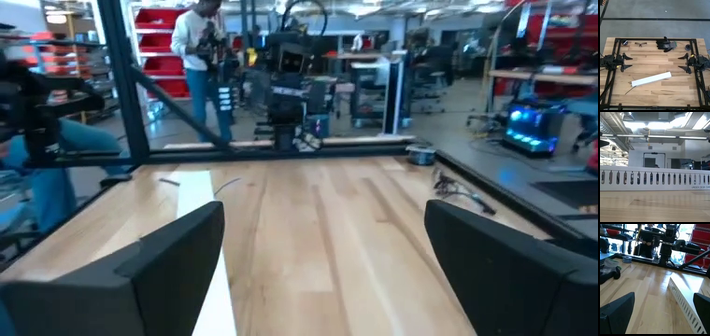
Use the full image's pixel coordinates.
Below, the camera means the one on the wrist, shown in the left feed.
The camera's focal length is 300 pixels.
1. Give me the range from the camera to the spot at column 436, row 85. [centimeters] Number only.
392.5
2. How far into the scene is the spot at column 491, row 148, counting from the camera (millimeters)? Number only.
3219
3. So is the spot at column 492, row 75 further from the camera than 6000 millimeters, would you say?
no
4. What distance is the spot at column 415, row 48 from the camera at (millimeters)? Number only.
3634
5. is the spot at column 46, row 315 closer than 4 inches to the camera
yes
